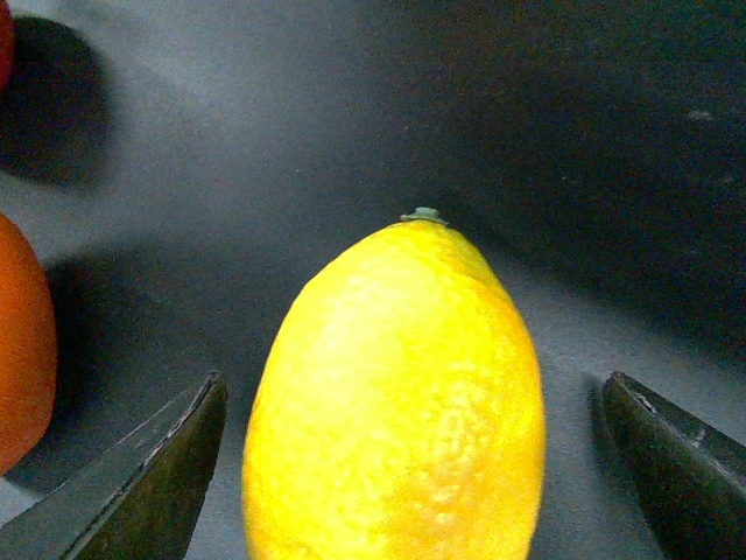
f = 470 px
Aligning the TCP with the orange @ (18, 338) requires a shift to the left.
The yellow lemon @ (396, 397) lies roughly 3.3 cm from the fingertips.
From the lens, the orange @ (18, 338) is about 10.9 cm away.
